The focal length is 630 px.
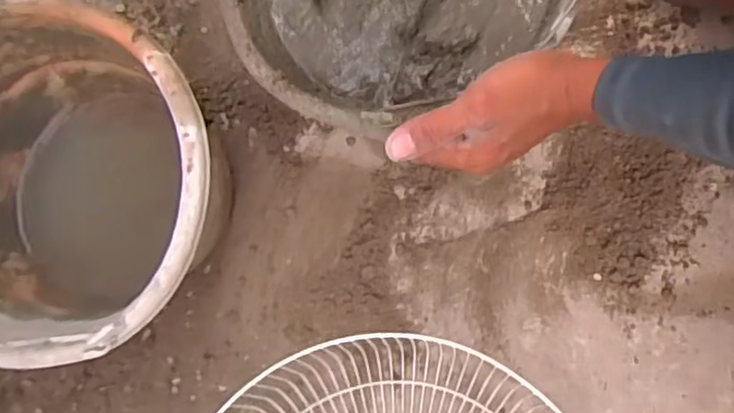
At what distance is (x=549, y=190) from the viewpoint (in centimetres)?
53.8

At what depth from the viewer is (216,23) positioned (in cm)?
63.4

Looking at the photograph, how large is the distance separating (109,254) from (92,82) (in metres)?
0.148

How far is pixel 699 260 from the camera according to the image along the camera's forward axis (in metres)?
0.507

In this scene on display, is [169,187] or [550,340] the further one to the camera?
[169,187]

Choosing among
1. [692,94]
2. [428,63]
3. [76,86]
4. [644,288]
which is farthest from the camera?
[76,86]

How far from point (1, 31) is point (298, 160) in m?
0.235

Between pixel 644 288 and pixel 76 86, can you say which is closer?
pixel 644 288

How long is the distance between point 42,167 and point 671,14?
0.568 metres

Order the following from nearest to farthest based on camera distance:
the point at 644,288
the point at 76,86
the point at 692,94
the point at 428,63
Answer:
the point at 692,94 → the point at 428,63 → the point at 644,288 → the point at 76,86

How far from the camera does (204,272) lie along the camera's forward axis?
0.593 m

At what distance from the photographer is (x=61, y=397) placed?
0.589 metres

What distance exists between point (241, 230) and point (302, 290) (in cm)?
7.8

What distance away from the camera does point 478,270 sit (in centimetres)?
54.8

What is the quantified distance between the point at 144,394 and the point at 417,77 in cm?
35.4

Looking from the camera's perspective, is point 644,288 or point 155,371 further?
point 155,371

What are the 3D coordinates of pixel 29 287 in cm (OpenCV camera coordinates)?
(-25.0, 5.8, 54.7)

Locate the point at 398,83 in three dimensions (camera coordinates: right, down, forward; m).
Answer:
(0.025, -0.092, 0.463)

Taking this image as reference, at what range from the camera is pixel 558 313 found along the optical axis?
0.527 meters

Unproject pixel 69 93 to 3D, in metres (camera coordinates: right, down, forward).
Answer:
(-0.242, -0.098, 0.574)

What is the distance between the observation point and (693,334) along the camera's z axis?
502mm

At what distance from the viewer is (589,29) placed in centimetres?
55.0

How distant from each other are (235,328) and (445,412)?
7.63 inches
